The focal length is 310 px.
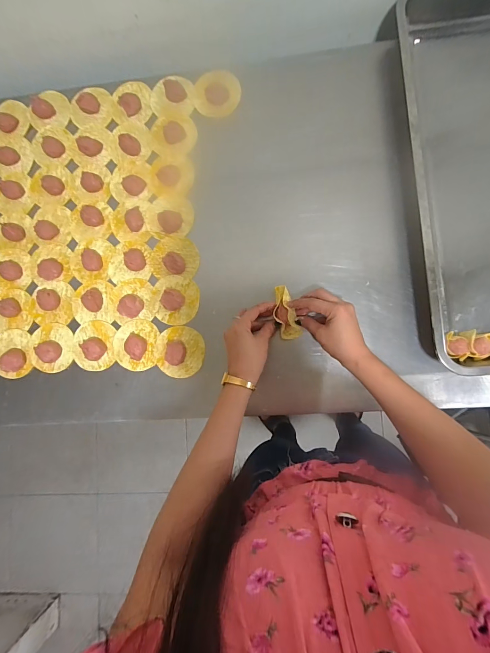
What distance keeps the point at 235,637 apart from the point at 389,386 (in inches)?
11.55

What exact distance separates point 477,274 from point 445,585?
449 millimetres

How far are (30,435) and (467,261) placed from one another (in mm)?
1613

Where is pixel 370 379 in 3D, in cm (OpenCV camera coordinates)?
(15.8, 6.7, 39.0)

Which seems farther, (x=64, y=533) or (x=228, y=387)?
(x=64, y=533)

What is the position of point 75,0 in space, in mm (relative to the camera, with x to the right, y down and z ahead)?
(-275, -529, 504)

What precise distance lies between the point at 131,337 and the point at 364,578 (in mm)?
433

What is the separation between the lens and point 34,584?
4.226ft

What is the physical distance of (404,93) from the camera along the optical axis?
463 mm

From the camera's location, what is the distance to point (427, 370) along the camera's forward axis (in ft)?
1.514

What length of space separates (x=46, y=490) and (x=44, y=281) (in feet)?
3.976

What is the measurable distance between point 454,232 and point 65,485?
1.603 m

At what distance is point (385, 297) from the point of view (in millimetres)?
487

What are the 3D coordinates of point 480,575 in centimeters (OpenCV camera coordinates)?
(12.8, 13.5, 16.9)

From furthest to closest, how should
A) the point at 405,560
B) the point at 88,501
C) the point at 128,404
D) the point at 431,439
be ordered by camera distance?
the point at 88,501
the point at 128,404
the point at 431,439
the point at 405,560

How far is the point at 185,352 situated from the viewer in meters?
0.508

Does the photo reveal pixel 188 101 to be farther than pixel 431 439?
Yes

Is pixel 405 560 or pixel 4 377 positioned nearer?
pixel 405 560

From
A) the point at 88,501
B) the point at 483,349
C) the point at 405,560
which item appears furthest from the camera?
the point at 88,501

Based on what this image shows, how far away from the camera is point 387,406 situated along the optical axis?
37.3cm

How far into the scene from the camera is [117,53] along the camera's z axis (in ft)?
1.796

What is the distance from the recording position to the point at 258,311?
0.460 metres

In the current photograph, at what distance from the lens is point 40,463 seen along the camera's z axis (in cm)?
133.0
